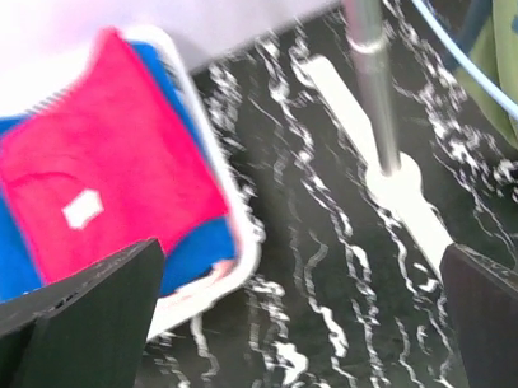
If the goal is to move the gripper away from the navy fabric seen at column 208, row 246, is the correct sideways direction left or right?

Right

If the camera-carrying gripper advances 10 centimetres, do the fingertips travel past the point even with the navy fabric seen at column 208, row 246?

No

